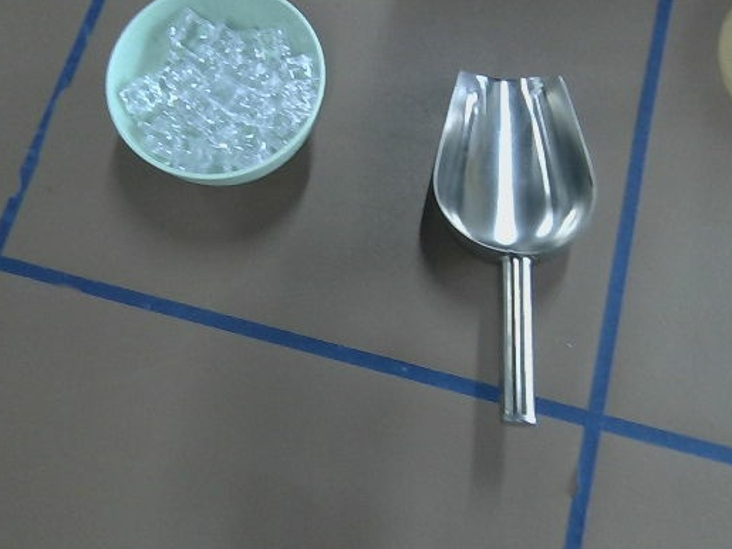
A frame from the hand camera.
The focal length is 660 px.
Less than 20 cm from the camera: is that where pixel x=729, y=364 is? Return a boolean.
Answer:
False
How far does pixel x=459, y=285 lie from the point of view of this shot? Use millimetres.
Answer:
425 mm.
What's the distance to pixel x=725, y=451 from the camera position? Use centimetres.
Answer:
39.9 cm.
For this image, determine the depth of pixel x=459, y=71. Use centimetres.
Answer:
44.1 cm.
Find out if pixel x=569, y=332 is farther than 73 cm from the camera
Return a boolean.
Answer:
False
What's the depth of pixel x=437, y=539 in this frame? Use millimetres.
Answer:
388 mm.
